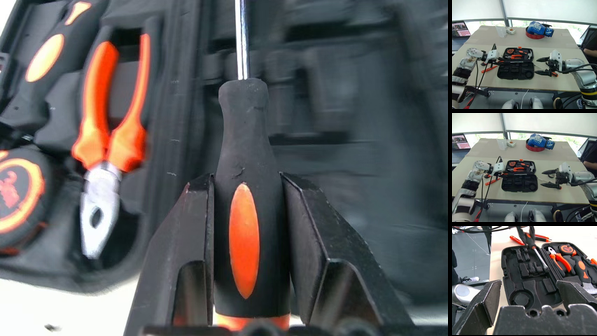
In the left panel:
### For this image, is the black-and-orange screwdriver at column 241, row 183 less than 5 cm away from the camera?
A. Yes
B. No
B

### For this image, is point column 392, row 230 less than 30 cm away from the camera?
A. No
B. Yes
B

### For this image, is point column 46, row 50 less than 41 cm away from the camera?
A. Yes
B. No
A

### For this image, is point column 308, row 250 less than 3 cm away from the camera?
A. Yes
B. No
B

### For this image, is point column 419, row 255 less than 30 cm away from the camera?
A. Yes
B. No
A

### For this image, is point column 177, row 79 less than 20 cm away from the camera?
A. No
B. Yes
B

